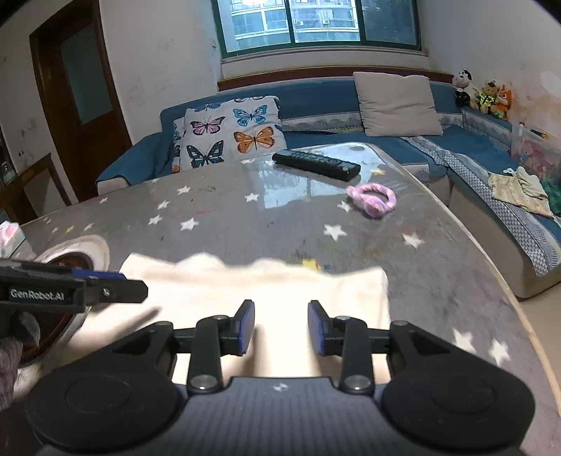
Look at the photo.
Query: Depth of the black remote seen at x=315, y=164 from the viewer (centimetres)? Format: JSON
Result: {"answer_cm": 40.9}
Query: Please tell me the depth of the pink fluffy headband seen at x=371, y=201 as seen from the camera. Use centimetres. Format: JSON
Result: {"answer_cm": 29.2}
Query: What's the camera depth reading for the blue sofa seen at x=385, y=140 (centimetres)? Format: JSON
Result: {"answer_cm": 147.1}
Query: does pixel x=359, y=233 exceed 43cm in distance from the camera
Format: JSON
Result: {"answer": false}
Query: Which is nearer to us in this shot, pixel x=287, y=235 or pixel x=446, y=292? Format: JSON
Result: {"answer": "pixel x=446, y=292"}
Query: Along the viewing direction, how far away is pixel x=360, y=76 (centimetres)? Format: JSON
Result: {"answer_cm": 143.5}
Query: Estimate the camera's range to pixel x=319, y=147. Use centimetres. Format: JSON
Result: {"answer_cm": 50.3}
